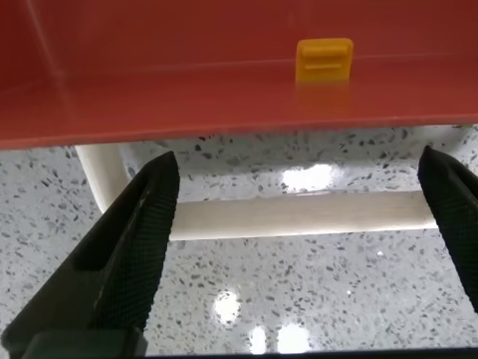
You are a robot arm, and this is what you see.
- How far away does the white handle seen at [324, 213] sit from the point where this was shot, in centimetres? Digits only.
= 12
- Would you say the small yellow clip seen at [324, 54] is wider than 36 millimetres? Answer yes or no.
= No.
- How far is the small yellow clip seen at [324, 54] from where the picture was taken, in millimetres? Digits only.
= 94
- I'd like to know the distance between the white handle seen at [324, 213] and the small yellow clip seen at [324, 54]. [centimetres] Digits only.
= 5
